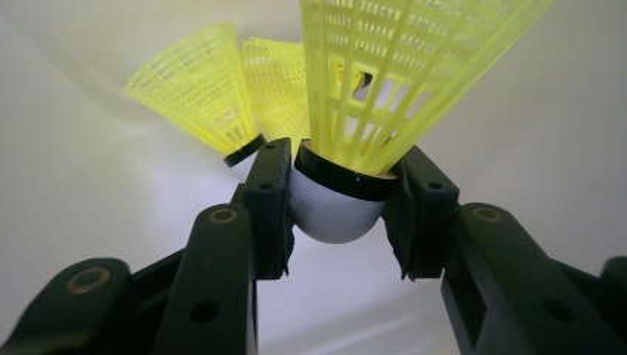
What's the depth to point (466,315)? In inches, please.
2.7 in
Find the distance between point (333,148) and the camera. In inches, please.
3.5 in
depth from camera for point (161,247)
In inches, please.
7.7 in
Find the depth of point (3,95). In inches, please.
7.6 in
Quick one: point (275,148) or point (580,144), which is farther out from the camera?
Point (580,144)
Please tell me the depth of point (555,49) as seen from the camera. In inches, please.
8.7 in
